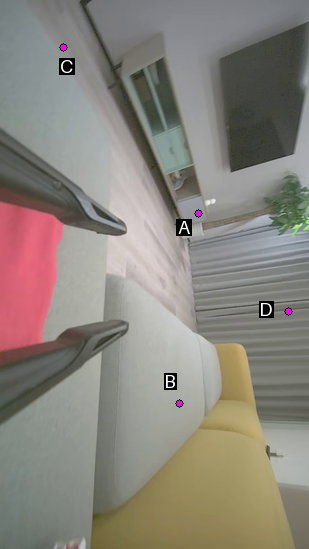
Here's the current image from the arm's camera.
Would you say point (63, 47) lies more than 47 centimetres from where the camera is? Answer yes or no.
yes

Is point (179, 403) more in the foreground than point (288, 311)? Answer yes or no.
yes

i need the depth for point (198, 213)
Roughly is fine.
roughly 289 centimetres

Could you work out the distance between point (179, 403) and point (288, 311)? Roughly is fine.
roughly 305 centimetres

